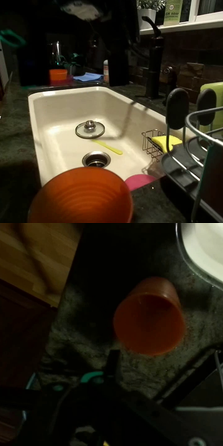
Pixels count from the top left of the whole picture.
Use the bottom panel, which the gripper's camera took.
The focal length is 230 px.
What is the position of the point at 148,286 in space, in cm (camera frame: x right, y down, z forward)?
(4.0, -5.3, 24.6)

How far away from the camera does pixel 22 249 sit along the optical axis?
4.341 feet

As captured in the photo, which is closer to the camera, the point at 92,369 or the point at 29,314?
the point at 92,369

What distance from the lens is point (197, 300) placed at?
294 millimetres

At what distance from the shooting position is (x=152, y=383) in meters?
0.395

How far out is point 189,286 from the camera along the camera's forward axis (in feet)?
0.942

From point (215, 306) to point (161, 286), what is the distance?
93mm

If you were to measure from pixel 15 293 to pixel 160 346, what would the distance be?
4.243 ft

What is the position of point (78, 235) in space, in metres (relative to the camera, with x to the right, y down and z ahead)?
(-0.167, -0.511, 1.196)

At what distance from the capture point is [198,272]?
0.276 m

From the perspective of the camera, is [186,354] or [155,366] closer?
[186,354]

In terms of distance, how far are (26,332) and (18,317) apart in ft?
0.378

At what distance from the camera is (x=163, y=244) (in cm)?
27.0

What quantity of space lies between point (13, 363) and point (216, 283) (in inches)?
37.13

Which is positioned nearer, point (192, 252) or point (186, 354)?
point (192, 252)

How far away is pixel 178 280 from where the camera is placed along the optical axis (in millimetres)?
287

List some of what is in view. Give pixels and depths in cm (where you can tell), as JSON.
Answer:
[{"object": "orange cup", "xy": [151, 322]}, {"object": "dark speckled counter", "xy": [86, 332], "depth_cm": 37.0}]

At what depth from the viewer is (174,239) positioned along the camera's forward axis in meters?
0.264
